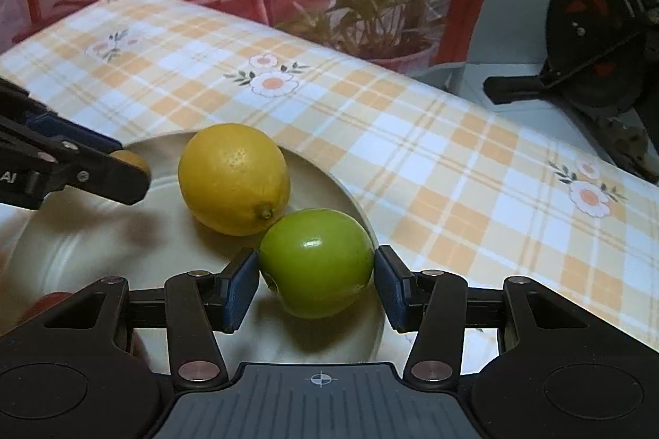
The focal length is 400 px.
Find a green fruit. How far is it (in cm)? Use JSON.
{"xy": [315, 257], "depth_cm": 12.9}
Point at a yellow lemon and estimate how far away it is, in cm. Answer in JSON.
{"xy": [233, 171], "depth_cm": 17.9}
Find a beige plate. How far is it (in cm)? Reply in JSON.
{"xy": [82, 238], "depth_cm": 20.0}
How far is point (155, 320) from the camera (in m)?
0.086
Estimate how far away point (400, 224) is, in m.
0.226
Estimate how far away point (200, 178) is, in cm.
18.3
